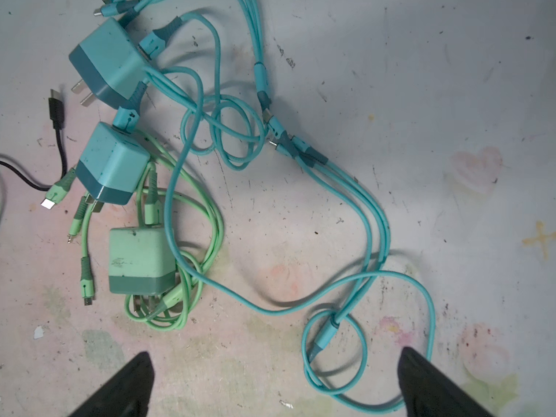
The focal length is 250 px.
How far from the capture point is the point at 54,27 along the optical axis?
219mm

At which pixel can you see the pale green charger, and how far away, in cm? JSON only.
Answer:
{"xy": [137, 257], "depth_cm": 17.2}

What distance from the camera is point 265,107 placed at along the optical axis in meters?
0.194

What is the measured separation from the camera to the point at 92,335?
210mm

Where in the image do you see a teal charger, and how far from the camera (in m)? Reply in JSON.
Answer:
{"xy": [112, 162], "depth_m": 0.173}

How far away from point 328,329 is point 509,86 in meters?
0.214

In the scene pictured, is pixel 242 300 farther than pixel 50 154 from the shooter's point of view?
No

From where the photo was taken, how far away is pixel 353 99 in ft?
0.650

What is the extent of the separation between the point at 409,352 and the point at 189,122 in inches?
8.04

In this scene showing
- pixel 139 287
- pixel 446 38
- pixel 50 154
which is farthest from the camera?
pixel 50 154

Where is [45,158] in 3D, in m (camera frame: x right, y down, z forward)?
(-0.206, -0.041, 0.217)

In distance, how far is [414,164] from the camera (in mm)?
194

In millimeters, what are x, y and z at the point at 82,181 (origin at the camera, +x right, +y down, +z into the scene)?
(-148, -19, 184)

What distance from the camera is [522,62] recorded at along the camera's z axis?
0.624ft

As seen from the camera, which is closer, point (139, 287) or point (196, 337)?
point (139, 287)

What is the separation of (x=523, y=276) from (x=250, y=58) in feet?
0.857

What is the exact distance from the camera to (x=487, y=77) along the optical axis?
192 mm

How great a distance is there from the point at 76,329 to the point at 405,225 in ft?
0.959

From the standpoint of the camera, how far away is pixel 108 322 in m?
0.209
